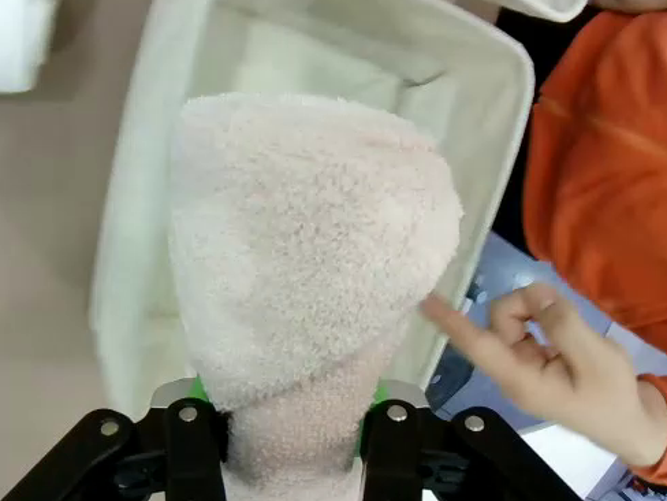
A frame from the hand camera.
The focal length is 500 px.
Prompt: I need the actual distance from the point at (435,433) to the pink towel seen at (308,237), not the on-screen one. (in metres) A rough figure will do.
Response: 0.06 m.

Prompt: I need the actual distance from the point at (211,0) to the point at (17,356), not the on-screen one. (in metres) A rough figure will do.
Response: 0.30 m.

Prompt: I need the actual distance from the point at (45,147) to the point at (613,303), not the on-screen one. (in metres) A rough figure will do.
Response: 0.60 m.

